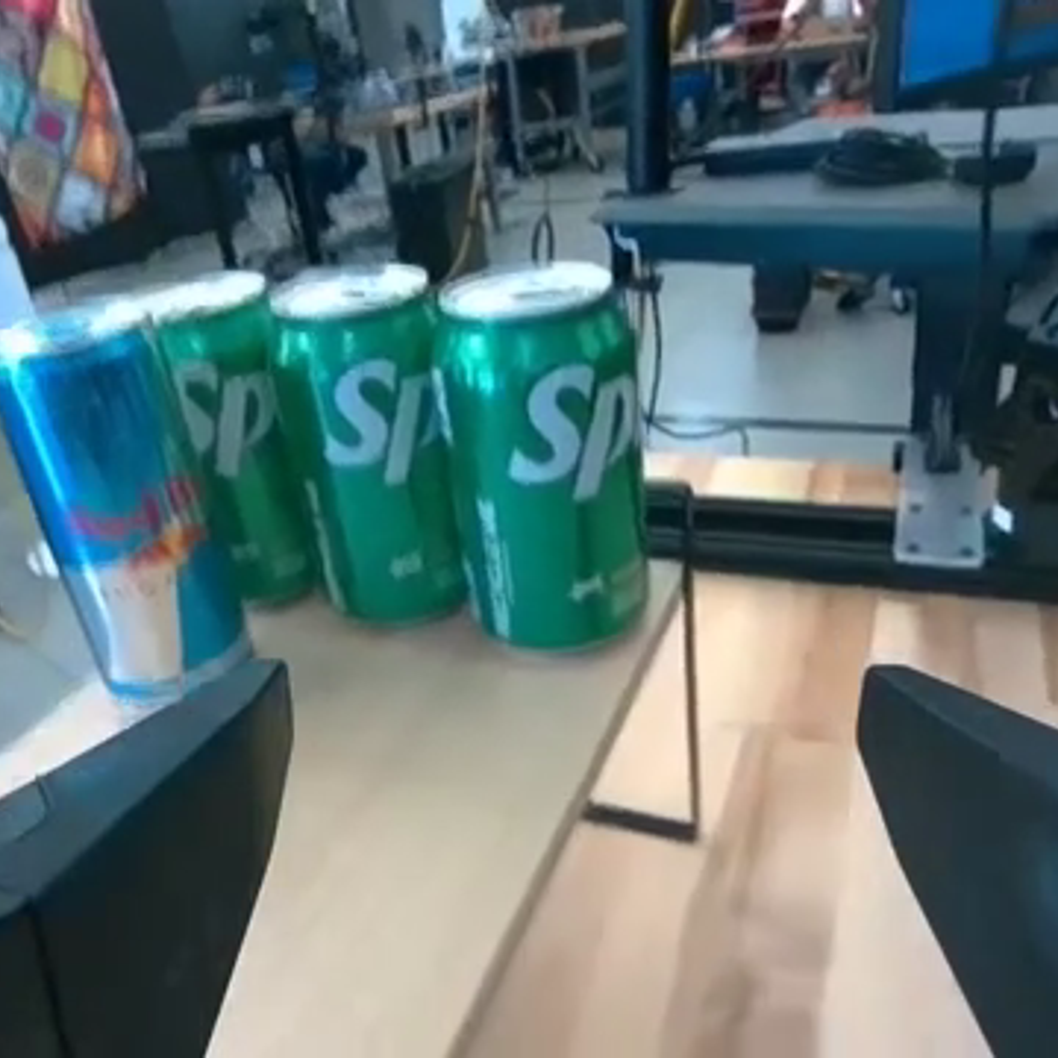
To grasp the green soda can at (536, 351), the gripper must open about 6.0 centimeters.
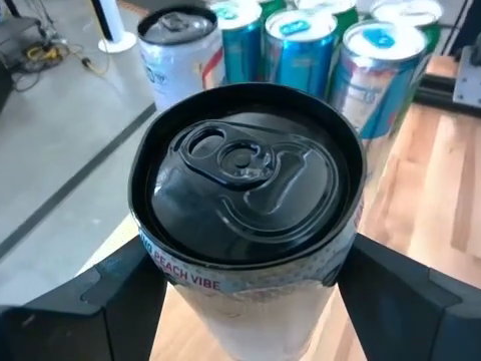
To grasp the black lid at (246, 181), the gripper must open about 5.9 centimeters.
